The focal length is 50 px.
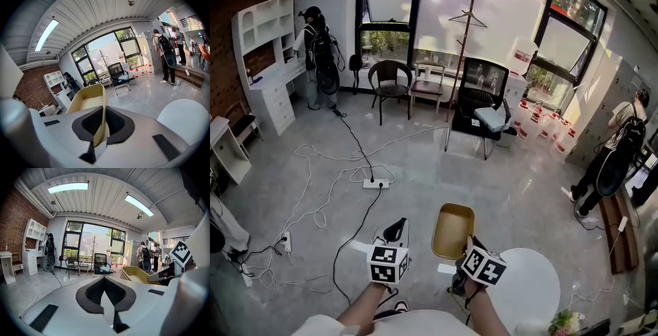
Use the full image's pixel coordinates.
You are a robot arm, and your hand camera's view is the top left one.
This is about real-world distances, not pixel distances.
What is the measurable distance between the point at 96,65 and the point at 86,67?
62.1cm

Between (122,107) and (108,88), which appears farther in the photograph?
(108,88)

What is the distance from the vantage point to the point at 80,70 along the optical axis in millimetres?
2639

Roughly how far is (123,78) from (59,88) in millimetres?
2896

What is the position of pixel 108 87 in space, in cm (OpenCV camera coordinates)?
(11.2, 22.4, 232.7)

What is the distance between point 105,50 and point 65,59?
2217 millimetres

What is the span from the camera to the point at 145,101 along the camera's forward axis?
0.92m

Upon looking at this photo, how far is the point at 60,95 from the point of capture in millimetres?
1561

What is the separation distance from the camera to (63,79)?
2.22 m

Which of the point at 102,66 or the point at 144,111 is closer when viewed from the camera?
the point at 144,111

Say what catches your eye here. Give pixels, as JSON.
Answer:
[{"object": "thin yellow wall", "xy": [104, 113]}, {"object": "tub", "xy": [86, 98]}]

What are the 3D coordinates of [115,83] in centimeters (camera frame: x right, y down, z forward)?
(26.1, 3.2, 137.9)

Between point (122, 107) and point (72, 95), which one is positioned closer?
point (122, 107)

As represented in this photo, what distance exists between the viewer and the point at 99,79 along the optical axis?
2.62 metres

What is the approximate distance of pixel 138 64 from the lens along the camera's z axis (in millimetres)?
2179

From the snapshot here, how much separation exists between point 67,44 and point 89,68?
5.599 feet

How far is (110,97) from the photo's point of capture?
1598 mm

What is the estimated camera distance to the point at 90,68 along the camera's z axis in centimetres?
252.8
